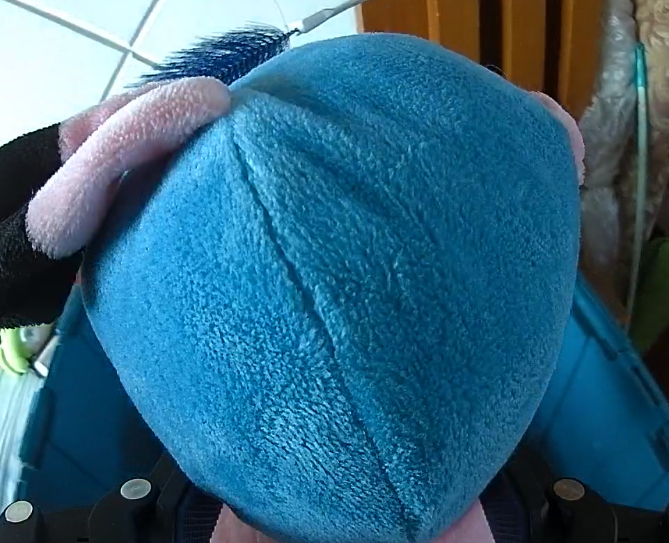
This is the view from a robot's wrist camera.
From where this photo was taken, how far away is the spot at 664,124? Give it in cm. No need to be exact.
78 cm
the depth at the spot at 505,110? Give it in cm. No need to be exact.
7 cm
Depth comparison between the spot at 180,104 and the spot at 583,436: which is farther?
The spot at 583,436
